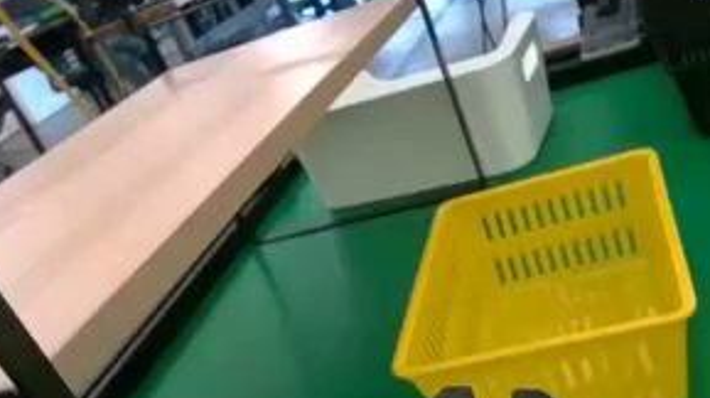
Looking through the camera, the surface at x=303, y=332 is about 20 inches away.
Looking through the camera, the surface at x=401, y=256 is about 22 inches away.
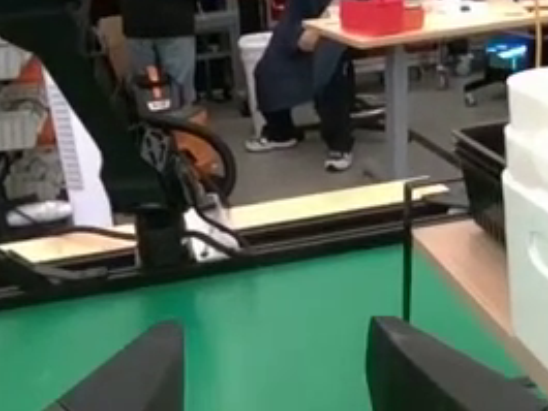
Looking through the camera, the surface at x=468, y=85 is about 142 inches away.
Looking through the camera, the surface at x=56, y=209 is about 103 inches away.
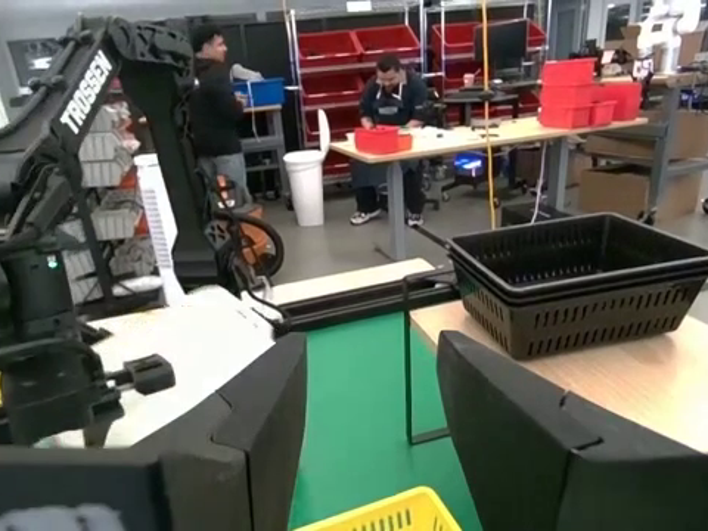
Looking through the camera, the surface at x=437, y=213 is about 142 inches away.
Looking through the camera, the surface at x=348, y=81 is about 142 inches away.
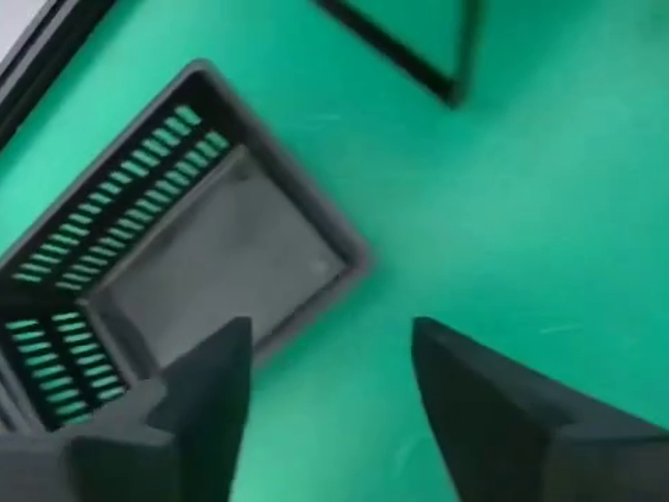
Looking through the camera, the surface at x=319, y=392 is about 8 inches away.
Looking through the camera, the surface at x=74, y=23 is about 10 inches away.
